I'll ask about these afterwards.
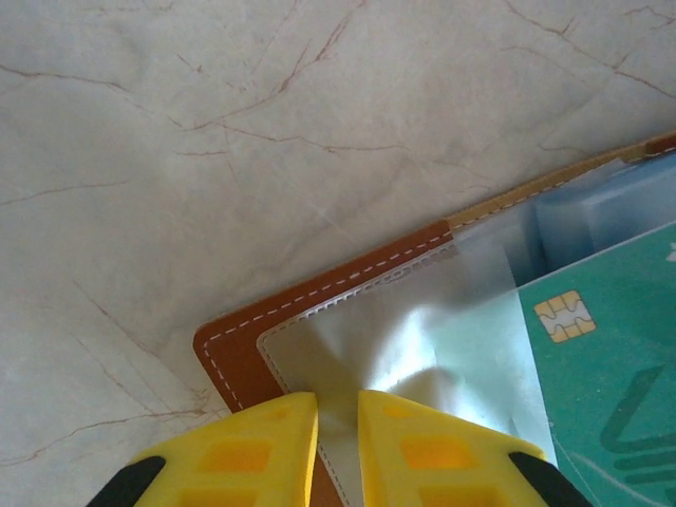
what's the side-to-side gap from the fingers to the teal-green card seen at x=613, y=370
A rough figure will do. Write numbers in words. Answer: two inches right
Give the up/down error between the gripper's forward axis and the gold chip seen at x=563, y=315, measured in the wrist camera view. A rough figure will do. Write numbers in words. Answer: one inch up
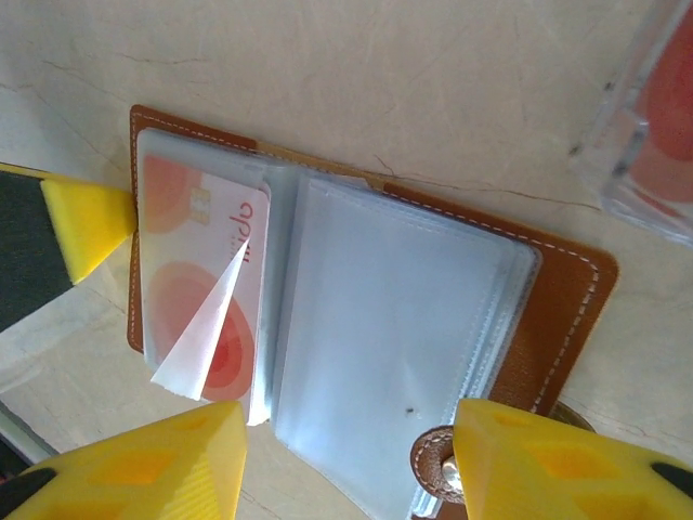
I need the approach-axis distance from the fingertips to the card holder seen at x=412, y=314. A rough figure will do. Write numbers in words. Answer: one inch
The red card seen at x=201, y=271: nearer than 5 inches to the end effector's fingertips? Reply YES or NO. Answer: YES
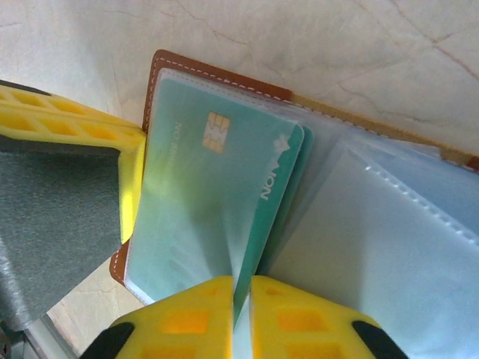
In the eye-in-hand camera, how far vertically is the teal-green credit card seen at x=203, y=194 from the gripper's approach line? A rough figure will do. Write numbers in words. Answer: one inch up
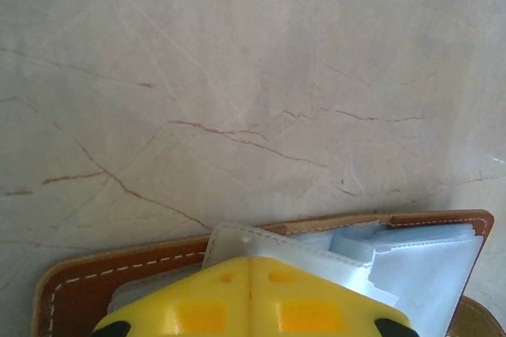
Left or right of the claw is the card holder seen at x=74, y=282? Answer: left
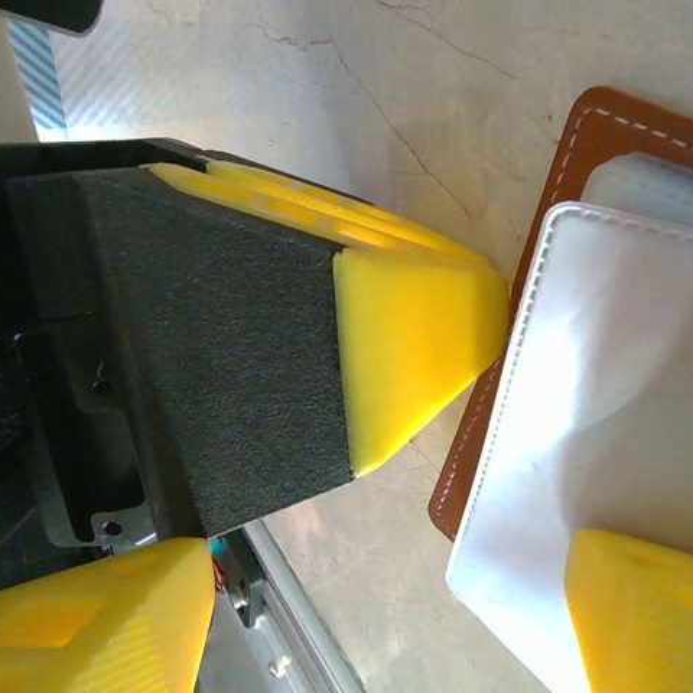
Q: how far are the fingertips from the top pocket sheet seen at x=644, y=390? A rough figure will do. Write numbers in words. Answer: two inches
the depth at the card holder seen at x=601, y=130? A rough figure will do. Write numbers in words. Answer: three inches
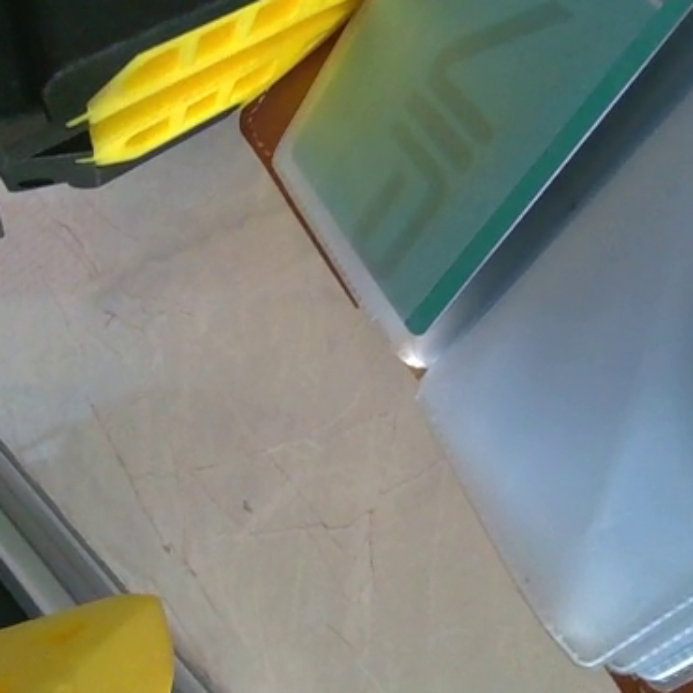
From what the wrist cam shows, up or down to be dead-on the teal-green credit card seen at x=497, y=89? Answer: up
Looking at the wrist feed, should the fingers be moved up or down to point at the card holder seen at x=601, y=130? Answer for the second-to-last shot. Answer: up
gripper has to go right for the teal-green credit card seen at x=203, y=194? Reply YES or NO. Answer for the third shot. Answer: NO
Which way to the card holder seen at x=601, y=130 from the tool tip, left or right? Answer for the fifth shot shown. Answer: right
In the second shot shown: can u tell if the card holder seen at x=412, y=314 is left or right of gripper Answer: right
